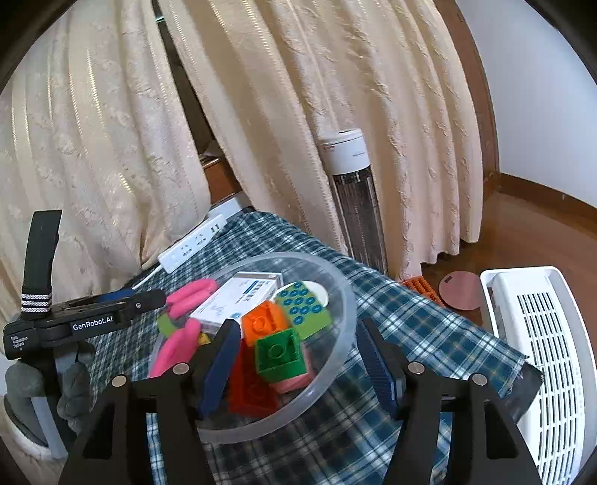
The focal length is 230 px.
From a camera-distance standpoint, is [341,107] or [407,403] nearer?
[407,403]

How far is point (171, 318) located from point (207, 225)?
32.9 cm

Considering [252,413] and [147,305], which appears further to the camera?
[147,305]

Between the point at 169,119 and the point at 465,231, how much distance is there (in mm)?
1397

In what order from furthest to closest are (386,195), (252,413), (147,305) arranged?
1. (386,195)
2. (147,305)
3. (252,413)

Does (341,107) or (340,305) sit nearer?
(340,305)

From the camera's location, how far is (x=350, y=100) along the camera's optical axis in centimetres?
64.4

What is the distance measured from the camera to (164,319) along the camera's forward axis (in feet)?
0.65

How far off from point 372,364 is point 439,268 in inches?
49.37

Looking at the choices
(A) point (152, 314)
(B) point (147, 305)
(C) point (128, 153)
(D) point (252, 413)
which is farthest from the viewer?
(C) point (128, 153)

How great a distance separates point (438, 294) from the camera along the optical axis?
97.2cm

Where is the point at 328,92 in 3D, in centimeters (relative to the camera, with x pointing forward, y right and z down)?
(61.7, 9.2, -47.9)

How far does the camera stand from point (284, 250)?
35.1 centimetres

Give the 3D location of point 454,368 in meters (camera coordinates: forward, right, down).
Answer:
(0.118, 0.111, 0.086)

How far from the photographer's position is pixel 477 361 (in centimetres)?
11.2

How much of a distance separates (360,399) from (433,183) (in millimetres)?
991

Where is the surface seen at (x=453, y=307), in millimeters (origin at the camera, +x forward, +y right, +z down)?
(869, 723, 288)

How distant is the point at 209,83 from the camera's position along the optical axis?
0.45 metres

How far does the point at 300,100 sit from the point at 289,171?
0.21 meters

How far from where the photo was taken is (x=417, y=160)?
0.79 m

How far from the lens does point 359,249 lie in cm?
68.3

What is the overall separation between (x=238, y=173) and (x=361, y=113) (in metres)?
0.45

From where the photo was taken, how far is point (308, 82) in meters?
0.50
